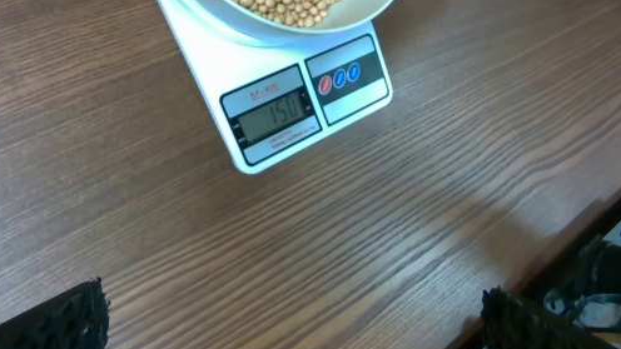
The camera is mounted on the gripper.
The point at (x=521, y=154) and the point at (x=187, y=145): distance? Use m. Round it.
~0.35 m
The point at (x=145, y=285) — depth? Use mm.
~279 mm
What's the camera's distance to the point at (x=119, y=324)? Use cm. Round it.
~27 cm
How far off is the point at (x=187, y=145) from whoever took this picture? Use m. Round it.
~0.29 m
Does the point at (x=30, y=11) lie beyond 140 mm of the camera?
yes
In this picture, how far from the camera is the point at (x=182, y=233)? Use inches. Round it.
~11 in
